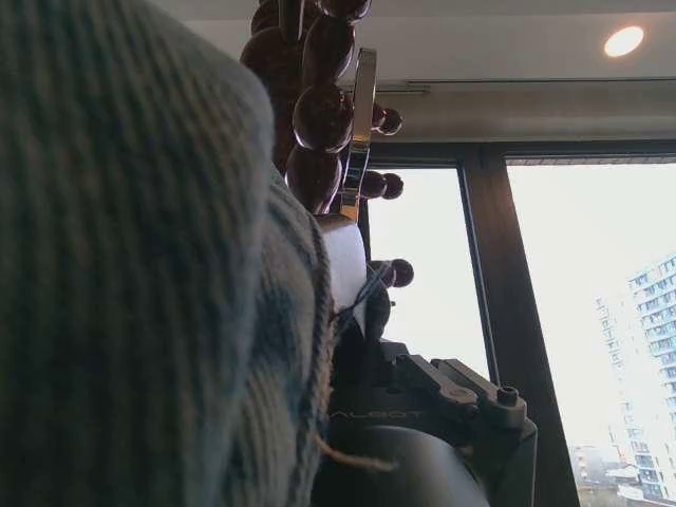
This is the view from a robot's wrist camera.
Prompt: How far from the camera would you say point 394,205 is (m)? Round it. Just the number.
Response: 1.52

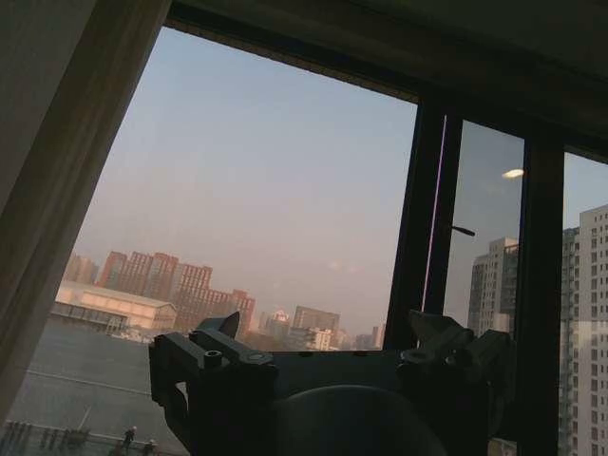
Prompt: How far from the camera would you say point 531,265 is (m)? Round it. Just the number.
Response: 1.55

